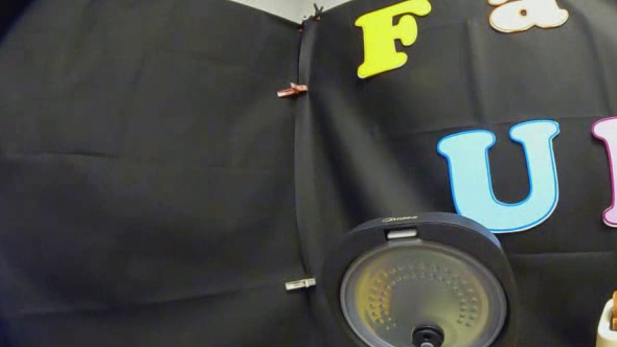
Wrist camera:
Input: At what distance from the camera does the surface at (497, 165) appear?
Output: 75.7 cm
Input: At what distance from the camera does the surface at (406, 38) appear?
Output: 98.6 cm
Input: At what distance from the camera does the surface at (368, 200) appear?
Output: 100.0 cm
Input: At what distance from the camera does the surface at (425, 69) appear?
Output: 92.9 cm
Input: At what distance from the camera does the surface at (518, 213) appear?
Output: 70.1 cm
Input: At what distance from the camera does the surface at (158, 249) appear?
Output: 80.3 cm
